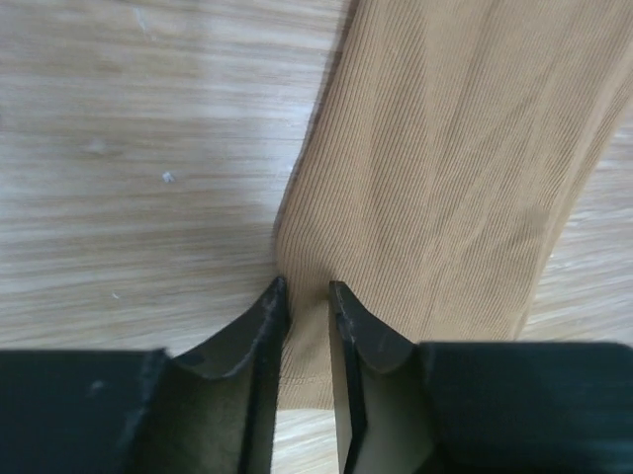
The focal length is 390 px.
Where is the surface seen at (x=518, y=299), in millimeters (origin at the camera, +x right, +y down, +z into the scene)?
(111, 33, 212)

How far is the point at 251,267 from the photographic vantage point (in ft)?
0.468

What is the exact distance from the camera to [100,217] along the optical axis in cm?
11.6

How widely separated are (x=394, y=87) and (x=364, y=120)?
1.6 centimetres

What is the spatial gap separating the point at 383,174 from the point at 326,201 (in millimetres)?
26

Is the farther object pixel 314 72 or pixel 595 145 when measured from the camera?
pixel 595 145

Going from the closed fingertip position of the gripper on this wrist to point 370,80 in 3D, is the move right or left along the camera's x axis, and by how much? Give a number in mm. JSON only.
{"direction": "right", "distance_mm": 21}

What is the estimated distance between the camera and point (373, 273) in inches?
6.41

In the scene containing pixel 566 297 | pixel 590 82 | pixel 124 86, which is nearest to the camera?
pixel 124 86

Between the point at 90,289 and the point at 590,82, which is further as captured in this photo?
the point at 590,82

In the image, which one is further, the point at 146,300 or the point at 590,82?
the point at 590,82

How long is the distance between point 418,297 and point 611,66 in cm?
13.9

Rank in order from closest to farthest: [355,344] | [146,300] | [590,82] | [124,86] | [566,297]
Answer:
[355,344] → [124,86] → [146,300] → [590,82] → [566,297]

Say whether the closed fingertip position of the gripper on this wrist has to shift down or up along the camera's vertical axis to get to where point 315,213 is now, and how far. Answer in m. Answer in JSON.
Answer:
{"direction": "up", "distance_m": 0.027}

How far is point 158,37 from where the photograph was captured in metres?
0.105

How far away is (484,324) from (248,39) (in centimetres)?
17.9

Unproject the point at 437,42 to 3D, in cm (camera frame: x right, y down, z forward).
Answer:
(4.3, -7.0, 13.7)

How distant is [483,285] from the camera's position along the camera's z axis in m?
0.197

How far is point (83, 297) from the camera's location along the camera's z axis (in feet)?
0.401

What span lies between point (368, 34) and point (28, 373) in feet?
0.422

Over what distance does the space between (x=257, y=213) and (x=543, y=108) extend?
13.6 centimetres

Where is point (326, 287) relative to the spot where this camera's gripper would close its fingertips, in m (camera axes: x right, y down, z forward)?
(0.007, 0.001, 0.007)

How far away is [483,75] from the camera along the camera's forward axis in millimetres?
151

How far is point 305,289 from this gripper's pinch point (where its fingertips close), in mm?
4

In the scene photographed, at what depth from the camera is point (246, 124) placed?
0.123 metres

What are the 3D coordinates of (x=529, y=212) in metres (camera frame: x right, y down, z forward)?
(0.105, -0.013, 0.190)

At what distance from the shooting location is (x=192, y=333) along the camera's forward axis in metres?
0.143
